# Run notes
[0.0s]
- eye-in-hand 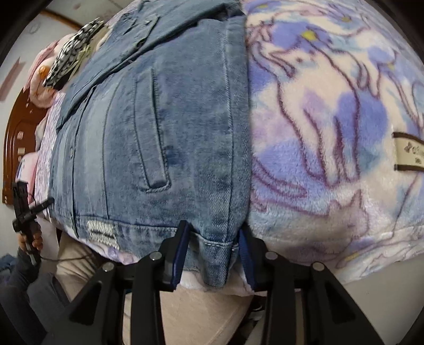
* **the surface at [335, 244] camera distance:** 7.3 centimetres
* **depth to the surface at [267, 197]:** 9.1 centimetres
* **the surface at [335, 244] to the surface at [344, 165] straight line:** 4.7 centimetres
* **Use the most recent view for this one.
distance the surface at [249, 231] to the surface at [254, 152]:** 4.9 centimetres
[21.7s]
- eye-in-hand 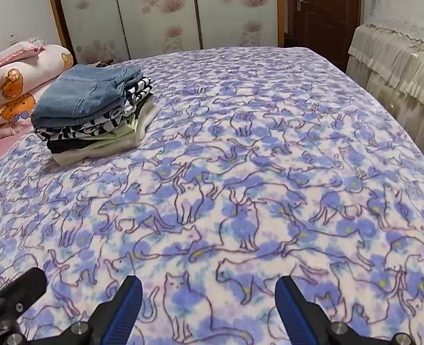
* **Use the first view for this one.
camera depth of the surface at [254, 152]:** 9.4 centimetres
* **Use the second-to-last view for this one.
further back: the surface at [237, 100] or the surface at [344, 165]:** the surface at [237, 100]
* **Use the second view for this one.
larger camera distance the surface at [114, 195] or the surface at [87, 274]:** the surface at [114, 195]
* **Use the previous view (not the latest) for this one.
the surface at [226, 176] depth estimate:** 9.7 centimetres
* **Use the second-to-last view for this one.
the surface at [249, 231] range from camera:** 9.6 centimetres
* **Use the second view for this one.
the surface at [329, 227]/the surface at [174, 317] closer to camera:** the surface at [174, 317]
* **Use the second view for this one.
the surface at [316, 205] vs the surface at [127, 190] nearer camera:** the surface at [316, 205]
